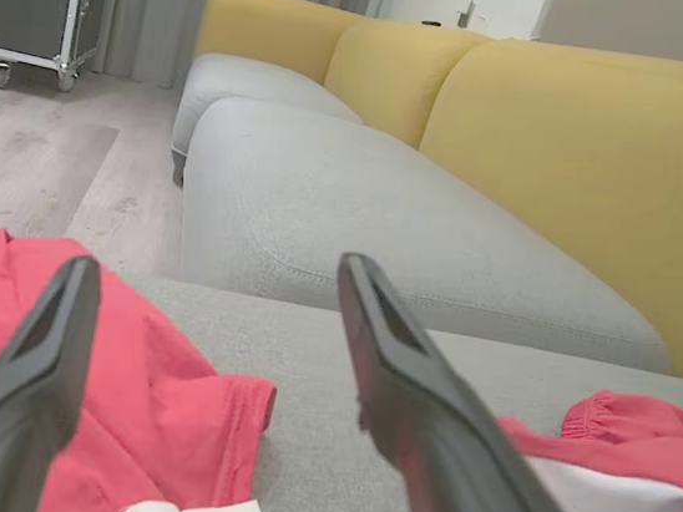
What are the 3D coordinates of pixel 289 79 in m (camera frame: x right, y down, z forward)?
(-0.200, -0.687, 2.350)

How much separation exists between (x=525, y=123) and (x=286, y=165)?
1.969 feet

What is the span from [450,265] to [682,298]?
34.0 centimetres

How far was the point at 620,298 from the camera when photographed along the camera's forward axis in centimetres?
92.3

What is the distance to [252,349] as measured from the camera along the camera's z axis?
0.379 metres

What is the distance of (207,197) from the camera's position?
972 mm

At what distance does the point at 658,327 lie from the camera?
0.909m

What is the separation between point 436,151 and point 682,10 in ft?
1.948

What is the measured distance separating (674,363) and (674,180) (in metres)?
0.259

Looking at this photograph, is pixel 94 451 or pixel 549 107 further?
pixel 549 107

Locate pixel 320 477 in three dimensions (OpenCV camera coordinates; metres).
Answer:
(-0.011, 0.104, 0.294)

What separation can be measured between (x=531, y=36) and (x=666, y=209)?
1164mm

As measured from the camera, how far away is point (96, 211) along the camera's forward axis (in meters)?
1.449

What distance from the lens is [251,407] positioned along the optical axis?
27.5cm

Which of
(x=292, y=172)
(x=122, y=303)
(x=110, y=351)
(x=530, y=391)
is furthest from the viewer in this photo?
(x=292, y=172)

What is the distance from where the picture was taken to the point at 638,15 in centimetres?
157.1

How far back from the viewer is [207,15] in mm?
2662

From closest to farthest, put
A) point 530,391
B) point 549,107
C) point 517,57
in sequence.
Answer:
point 530,391 → point 549,107 → point 517,57

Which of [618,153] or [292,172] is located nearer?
[292,172]

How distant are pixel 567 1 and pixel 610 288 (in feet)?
3.803

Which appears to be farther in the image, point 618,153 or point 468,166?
point 468,166

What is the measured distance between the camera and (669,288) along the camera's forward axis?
0.911 metres

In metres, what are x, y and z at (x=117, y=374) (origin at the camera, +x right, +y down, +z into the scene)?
(-0.092, 0.050, 0.243)
